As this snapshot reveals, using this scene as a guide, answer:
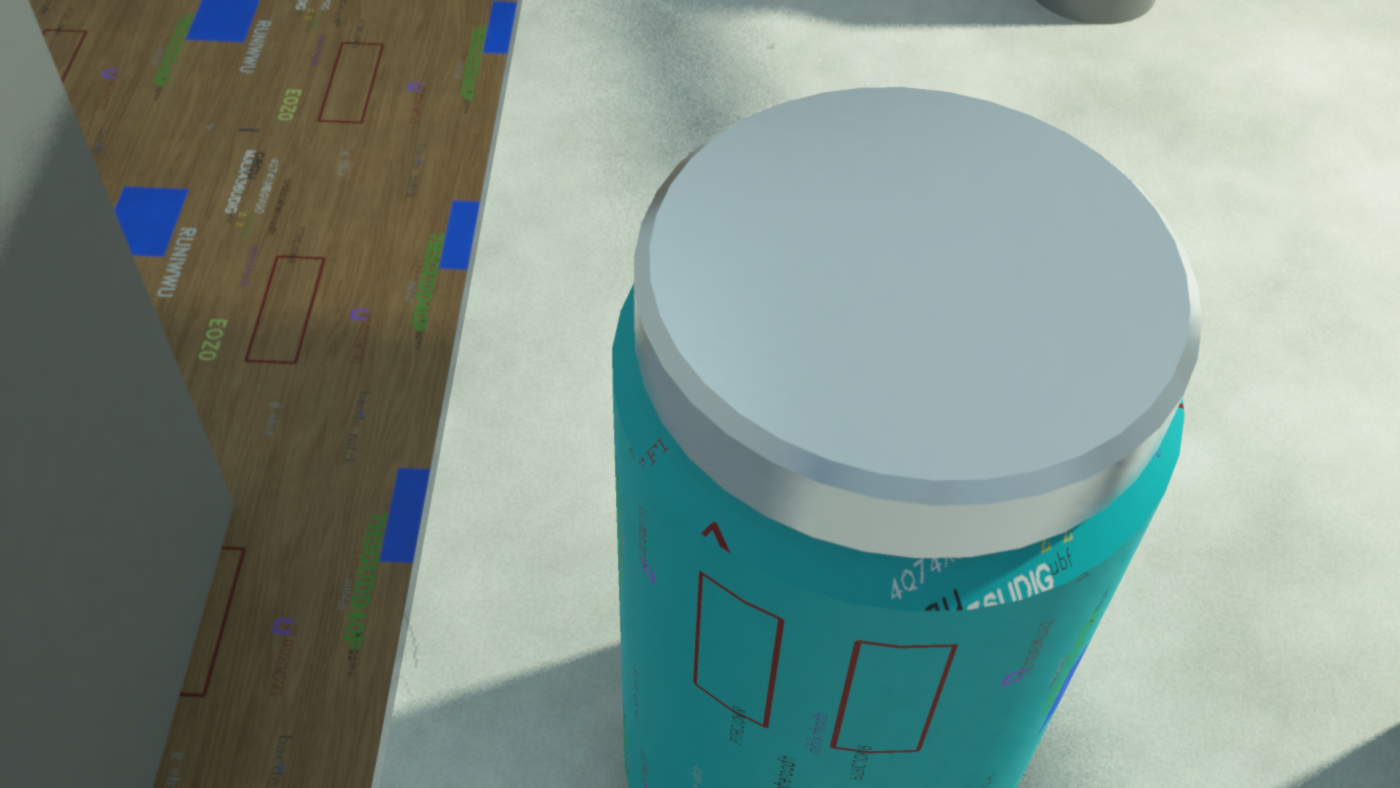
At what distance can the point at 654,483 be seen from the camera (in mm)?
179

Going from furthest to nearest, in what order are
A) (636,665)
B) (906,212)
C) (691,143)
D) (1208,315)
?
(691,143) > (1208,315) > (636,665) > (906,212)

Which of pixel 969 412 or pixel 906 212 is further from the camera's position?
pixel 906 212

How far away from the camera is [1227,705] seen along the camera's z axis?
304 millimetres

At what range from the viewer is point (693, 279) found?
174 mm

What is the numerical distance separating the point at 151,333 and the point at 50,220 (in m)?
0.166

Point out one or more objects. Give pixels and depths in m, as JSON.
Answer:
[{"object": "jar", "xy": [884, 440], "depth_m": 0.159}]

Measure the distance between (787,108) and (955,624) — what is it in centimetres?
7.4

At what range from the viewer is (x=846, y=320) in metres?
0.171

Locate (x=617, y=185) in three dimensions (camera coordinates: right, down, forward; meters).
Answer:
(-0.023, -0.059, 0.400)

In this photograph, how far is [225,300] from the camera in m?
1.289

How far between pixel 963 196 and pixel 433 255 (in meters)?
1.187

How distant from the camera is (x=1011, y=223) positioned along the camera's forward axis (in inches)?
7.16

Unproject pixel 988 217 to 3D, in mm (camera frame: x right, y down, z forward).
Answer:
(37, -23, 182)

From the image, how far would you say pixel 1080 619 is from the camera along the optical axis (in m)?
0.187

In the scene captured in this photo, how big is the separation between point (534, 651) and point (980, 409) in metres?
0.169

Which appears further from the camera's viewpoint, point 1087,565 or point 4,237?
point 4,237

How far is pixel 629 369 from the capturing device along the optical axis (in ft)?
0.616
